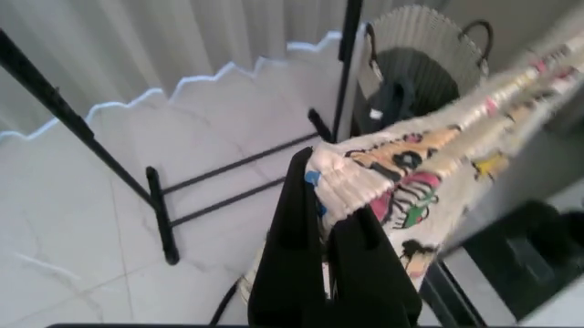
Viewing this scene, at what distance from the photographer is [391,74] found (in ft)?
3.916

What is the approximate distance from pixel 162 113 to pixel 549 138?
5.557 ft

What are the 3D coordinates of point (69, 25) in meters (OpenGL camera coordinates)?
(-0.786, 0.507, -1.043)

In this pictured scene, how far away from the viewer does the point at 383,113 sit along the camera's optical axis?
2.547ft

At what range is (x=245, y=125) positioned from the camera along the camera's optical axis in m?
1.311

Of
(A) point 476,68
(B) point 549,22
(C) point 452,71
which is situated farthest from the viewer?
(B) point 549,22

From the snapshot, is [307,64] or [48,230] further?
[307,64]

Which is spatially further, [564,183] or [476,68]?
[564,183]

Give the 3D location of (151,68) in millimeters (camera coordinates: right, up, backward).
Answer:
(-594, 422, -1263)

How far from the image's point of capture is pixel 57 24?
3.387 ft

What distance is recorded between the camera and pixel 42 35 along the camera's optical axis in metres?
1.051

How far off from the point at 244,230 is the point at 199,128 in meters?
0.524

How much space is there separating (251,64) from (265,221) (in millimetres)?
800

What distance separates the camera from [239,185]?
114.6 centimetres

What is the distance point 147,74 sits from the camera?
1.307 m

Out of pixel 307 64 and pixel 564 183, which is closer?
pixel 564 183

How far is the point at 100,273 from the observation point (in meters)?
0.964

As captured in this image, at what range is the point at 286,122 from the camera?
4.321 ft

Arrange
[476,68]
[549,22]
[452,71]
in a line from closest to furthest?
[476,68]
[452,71]
[549,22]

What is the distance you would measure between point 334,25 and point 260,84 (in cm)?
53.3

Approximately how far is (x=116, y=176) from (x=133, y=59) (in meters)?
0.501

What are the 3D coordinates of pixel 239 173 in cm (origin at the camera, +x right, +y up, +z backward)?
(-20.1, -2.7, -117.4)

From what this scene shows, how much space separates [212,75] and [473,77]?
1104 mm
